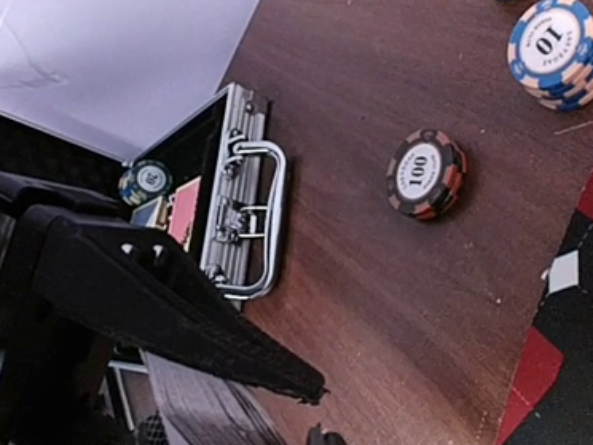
Query: Given the point at x=585, y=18 and the point at x=509, y=193, return the one farther from the camera.
Result: the point at x=509, y=193
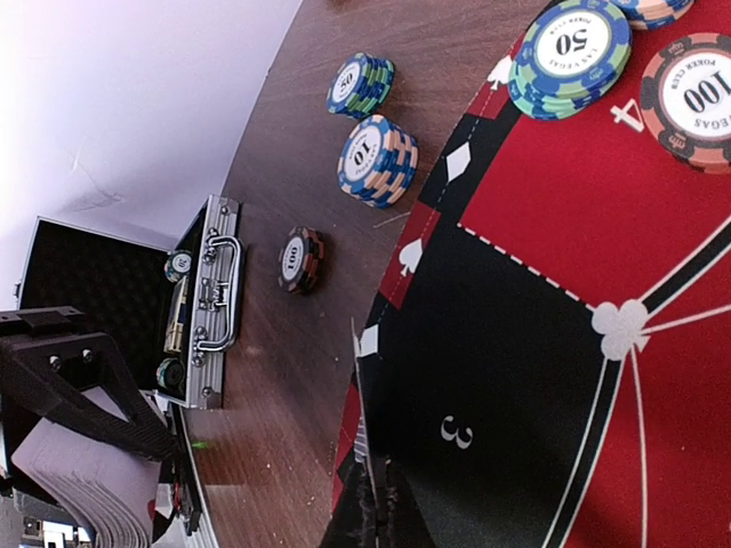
Query: Given the point at x=433, y=522 and the point at x=107, y=238, return the one farther from the camera.
Result: the point at x=107, y=238
